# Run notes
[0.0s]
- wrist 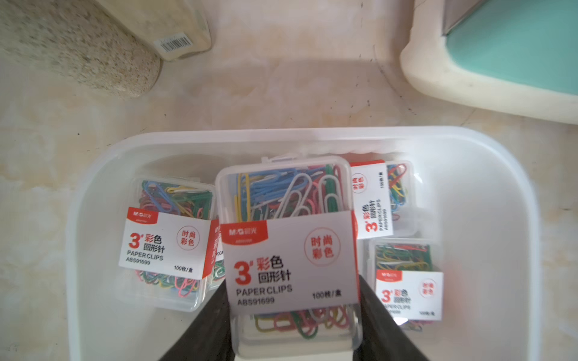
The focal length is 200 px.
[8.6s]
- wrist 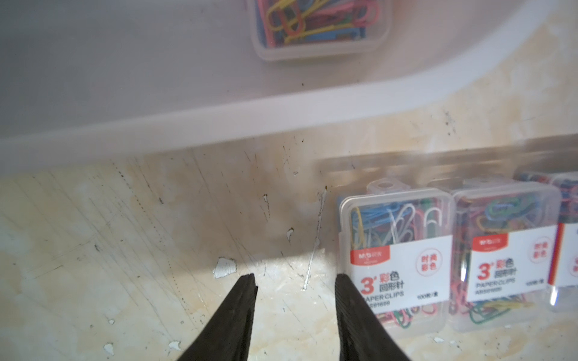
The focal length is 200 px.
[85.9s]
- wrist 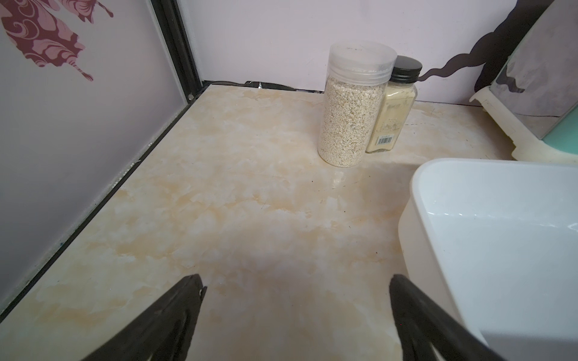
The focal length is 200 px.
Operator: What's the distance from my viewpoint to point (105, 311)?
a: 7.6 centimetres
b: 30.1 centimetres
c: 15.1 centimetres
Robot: c
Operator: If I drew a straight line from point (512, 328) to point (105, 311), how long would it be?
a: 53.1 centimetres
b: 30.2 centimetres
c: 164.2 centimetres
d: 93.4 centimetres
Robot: b
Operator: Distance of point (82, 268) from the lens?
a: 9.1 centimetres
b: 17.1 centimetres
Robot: b
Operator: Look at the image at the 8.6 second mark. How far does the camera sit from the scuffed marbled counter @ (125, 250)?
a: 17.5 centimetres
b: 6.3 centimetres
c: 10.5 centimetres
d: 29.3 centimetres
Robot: c
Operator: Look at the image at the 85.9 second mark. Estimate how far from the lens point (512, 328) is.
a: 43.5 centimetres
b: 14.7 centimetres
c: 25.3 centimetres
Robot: b
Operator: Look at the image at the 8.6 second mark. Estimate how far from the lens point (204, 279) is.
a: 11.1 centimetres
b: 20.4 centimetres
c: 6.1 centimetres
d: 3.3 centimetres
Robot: a
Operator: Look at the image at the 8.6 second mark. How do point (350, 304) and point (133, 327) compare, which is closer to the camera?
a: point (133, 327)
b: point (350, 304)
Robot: b
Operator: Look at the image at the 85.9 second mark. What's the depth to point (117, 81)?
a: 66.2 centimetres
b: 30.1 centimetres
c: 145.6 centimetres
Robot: b
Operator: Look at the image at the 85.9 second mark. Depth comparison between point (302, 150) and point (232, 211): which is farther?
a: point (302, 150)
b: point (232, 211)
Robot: a
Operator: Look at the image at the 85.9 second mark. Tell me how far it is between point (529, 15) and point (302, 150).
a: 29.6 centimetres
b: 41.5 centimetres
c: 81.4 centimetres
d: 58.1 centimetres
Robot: b
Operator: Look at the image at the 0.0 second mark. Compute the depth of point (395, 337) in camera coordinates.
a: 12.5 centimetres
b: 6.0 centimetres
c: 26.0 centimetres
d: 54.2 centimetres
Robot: b
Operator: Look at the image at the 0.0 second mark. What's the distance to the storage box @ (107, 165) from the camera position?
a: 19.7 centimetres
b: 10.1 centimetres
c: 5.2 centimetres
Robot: b
